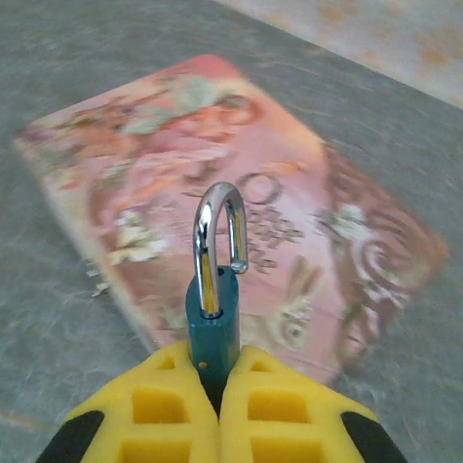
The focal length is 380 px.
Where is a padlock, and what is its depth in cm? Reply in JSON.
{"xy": [213, 327], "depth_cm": 7.8}
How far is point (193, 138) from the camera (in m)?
0.27
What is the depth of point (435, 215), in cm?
36.2
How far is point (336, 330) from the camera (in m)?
0.20
